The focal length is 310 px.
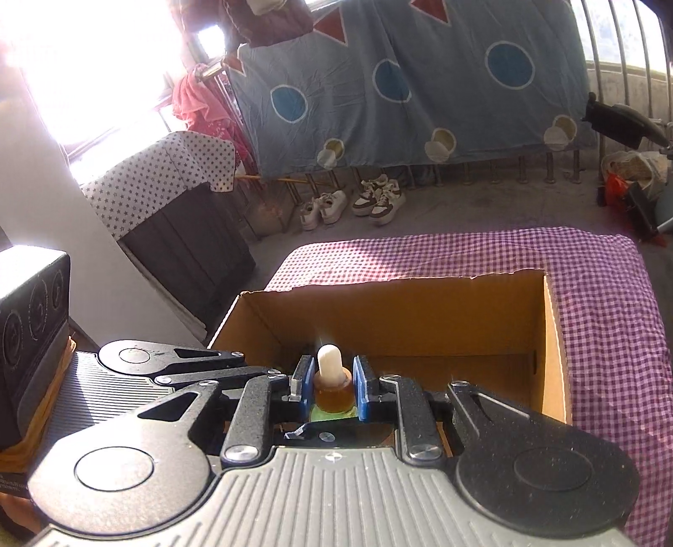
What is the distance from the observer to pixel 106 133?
1.163m

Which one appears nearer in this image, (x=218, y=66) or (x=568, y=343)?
(x=568, y=343)

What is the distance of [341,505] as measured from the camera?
4.2 cm

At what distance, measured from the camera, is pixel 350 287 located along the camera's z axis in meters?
0.266

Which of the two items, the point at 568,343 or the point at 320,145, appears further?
the point at 320,145

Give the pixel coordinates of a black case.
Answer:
(30, 320)

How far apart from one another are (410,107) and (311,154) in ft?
1.860

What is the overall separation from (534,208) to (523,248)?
956mm

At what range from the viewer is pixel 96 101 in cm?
112.5

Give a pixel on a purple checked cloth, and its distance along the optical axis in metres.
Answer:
[589,303], 0.256 metres

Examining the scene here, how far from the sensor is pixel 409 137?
125.9 centimetres

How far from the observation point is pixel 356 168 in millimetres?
1508

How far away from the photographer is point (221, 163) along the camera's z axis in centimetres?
116.4

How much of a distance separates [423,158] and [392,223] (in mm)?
345

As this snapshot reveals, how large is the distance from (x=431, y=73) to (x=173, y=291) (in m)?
1.322

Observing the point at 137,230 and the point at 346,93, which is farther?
the point at 346,93

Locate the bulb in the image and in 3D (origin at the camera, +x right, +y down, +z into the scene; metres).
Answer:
(329, 363), at (-0.002, 0.030, 0.120)

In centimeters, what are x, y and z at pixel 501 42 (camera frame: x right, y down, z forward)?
(63.0, -92.3, 78.4)

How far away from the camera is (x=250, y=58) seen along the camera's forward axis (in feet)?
3.904

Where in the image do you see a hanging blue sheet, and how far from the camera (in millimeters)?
(421, 84), 1057 millimeters

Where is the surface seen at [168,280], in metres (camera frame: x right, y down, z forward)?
(-0.613, -0.022, 1.048)

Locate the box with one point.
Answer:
[421,320]
